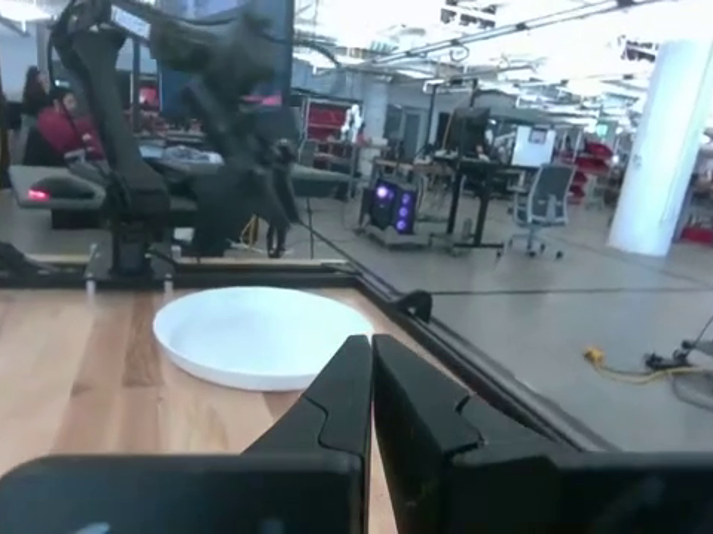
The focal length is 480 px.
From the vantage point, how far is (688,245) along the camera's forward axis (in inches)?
233.66

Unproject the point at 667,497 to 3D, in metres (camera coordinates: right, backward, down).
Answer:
(0.023, -0.038, 0.017)

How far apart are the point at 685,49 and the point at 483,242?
8.129 ft

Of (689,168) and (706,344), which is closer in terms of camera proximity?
(706,344)

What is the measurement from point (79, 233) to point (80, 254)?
13.3 cm

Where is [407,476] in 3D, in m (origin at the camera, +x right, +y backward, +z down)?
(0.008, -0.077, 0.033)

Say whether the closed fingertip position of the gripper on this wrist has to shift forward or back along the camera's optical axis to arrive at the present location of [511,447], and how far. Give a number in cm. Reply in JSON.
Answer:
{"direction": "back", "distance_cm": 5.0}

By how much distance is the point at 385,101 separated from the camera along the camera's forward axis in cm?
507.7

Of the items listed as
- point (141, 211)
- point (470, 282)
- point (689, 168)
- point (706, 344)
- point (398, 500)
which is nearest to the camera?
point (398, 500)

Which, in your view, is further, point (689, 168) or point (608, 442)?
point (689, 168)

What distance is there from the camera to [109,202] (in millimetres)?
669

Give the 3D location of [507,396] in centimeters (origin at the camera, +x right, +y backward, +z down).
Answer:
(15.1, -49.6, 13.1)

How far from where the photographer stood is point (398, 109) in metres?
5.106

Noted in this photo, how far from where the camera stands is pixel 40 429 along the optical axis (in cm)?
36.8

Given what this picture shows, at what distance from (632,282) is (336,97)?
3.373 metres

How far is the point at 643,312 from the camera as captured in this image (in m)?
3.849

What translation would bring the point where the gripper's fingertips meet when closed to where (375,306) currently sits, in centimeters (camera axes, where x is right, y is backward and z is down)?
(2.5, -65.0, 4.2)

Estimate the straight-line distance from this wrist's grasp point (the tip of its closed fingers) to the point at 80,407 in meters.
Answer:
0.399

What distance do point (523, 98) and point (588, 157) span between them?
0.980m

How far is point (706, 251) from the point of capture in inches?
225.46

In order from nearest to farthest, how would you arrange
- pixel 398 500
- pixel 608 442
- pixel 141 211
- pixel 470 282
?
pixel 398 500 → pixel 141 211 → pixel 608 442 → pixel 470 282

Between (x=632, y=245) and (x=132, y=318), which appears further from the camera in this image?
(x=632, y=245)

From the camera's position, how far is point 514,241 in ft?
18.084

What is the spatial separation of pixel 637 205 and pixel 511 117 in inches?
63.69

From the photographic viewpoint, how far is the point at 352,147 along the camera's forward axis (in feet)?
16.322

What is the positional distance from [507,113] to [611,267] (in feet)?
6.273

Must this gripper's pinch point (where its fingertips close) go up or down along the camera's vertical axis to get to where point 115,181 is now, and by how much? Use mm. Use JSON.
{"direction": "up", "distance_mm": 139}
